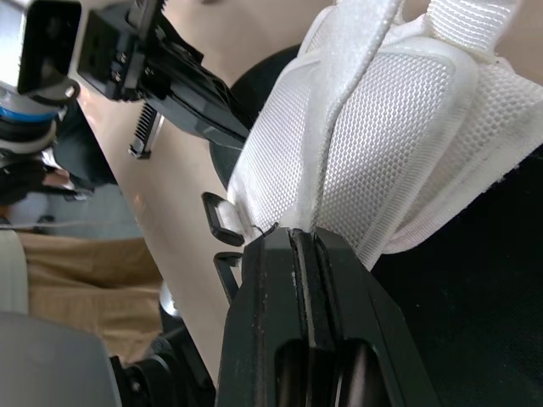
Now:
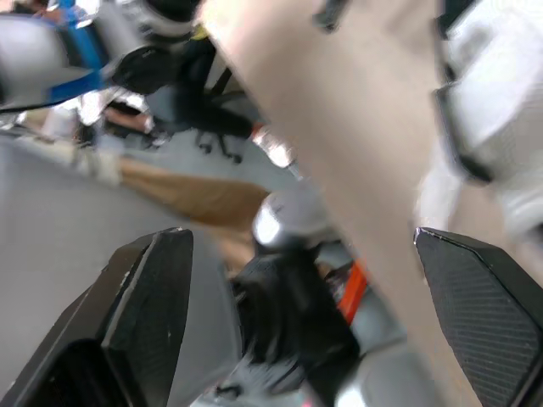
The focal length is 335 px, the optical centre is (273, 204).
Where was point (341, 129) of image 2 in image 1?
[178, 237]
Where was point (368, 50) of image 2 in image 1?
[191, 168]
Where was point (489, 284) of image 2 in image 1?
on the gripper
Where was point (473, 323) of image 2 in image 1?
on the gripper
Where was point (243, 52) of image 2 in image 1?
[109, 150]
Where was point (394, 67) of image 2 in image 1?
[207, 186]
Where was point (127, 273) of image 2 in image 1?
on the gripper
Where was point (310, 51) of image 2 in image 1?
[155, 160]
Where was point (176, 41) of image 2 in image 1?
[34, 156]
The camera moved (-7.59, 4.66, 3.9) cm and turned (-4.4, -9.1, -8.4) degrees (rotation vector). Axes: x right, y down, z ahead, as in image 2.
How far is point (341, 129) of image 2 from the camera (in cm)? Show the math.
Same point in image 1: (178, 237)
Lens distortion: small
Corrected for the turn = (178, 237) rotated by (4.4, 9.1, 8.4) degrees = (232, 201)
Shift in x = 232 - 341 = -109 px
Pixels from centre = 232 - 273 = -41 px
Depth = (focal length * move right - pixels from centre * move ahead) / shift = (335 * (-7.59) - (-41) * 3.9) / (-109) = (-2542.65 - (-159.9)) / (-109) = -2382.75 / (-109) = 21.9 cm
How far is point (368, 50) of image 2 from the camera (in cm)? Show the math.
Same point in image 1: (191, 168)
Lens distortion: small
Corrected for the turn = (191, 168) rotated by (4.4, 9.1, 8.4) degrees = (253, 135)
Shift in x = 253 - 368 = -115 px
Pixels from centre = 253 - 273 = -20 px
Depth = (focal length * move right - pixels from centre * move ahead) / shift = (335 * (-7.59) - (-20) * 3.9) / (-115) = (-2542.65 - (-78)) / (-115) = -2464.65 / (-115) = 21.4 cm
